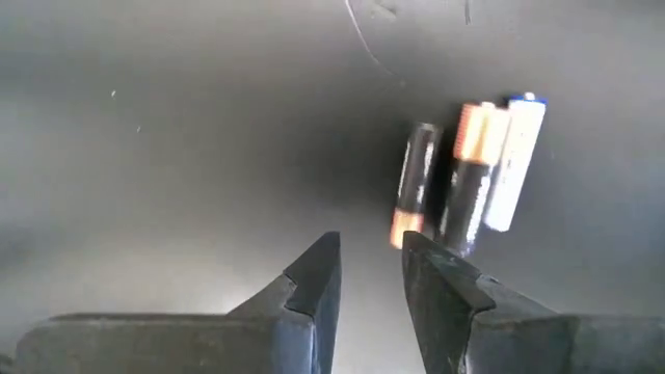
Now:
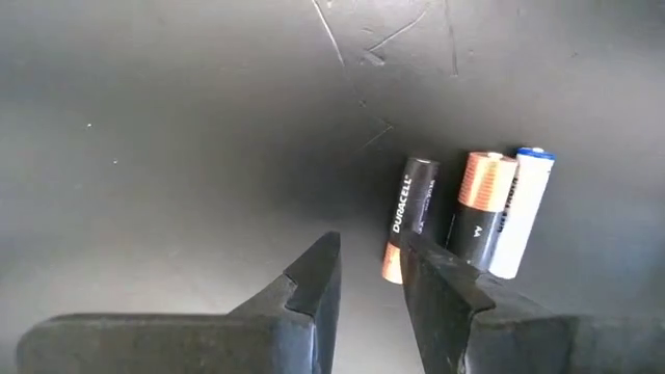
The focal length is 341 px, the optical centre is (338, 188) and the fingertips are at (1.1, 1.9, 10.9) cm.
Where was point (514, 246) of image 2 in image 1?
[508, 200]
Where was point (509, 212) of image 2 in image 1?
[503, 164]
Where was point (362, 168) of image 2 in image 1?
[371, 130]
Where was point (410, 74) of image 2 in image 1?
[422, 26]
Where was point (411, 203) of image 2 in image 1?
[415, 170]
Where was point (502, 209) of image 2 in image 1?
[496, 162]
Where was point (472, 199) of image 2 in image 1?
[466, 154]
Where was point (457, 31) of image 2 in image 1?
out of view
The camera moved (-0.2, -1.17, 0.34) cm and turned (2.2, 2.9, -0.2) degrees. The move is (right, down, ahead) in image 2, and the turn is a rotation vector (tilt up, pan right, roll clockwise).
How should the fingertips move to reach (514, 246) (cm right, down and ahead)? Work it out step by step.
In image 1: (508, 200)
Lens distortion: small
With the camera's turn undone = (508, 200) rotated by (-2.2, -2.9, 0.2) degrees = (487, 213)
Parallax in y = 213 - 246 = -33 px
Pixels from centre = 213 - 188 = 25 px
Depth = (focal length * move down - pixels from centre * move ahead) / parallax = (341 * (-1.17) - 25 * 0.34) / (-33) = (-398.97 - 8.5) / (-33) = -407.47 / (-33) = 12.3 cm
Right of the camera = (x - centre x) * depth / focal length = (514 - 338) * 12.3 / 341 = 6.3 cm
Down from the camera = (y - centre y) * depth / focal length = (246 - 188) * 12.3 / 341 = 2.1 cm
Offset = (right, down, depth) - fingertips = (6.3, 2.1, 12.3) - (1.1, 1.9, 10.9) = (5.2, 0.2, 1.4) cm
Between the fingers? no
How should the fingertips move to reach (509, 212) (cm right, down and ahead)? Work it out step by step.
In image 1: (503, 164)
Lens distortion: small
With the camera's turn undone = (503, 164) rotated by (-2.2, -2.9, 0.2) degrees = (482, 178)
Parallax in y = 178 - 212 = -34 px
Pixels from centre = 178 - 188 = -10 px
Depth = (focal length * move down - pixels from centre * move ahead) / parallax = (341 * (-1.17) - (-10) * 0.34) / (-34) = (-398.97 - (-3.4)) / (-34) = -395.57 / (-34) = 11.6 cm
Right of the camera = (x - centre x) * depth / focal length = (509 - 338) * 11.6 / 341 = 5.8 cm
Down from the camera = (y - centre y) * depth / focal length = (212 - 188) * 11.6 / 341 = 0.8 cm
Offset = (right, down, depth) - fingertips = (5.8, 0.8, 11.6) - (1.1, 1.9, 10.9) = (4.7, -1.1, 0.7) cm
Between the fingers? maybe
